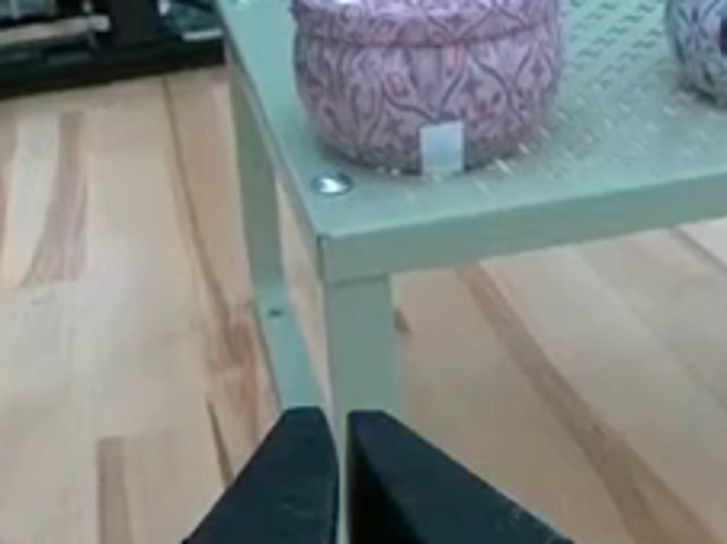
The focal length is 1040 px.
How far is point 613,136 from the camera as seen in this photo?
0.256m

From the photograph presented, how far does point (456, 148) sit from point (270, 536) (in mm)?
164

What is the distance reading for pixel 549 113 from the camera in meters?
0.244

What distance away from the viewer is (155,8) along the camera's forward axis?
720 millimetres

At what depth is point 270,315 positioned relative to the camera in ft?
1.449

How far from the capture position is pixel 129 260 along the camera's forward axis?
1.625 feet

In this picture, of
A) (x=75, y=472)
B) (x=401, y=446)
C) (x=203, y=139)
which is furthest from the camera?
(x=203, y=139)

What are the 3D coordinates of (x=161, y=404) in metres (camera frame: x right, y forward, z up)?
(-0.078, 0.395, -0.051)

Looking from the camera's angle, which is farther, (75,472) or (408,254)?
(75,472)

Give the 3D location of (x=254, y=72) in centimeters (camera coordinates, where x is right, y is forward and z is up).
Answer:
(-3.3, 31.3, 6.0)

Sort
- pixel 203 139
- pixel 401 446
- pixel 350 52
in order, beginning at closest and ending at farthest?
pixel 401 446
pixel 350 52
pixel 203 139

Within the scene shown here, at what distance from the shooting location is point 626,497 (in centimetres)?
34.1

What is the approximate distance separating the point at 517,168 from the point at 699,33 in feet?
0.188

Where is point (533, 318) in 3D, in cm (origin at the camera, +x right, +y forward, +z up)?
(6.7, 43.1, -1.9)

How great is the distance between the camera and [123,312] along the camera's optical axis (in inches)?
17.91

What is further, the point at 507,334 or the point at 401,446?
the point at 507,334

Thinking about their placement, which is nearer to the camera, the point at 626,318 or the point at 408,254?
the point at 408,254

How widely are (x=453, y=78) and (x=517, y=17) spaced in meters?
0.019

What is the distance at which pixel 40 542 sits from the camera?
33.3 centimetres

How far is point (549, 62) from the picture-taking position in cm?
23.4

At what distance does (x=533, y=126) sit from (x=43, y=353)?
0.266m

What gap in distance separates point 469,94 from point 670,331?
22.7cm

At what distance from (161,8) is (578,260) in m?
0.398
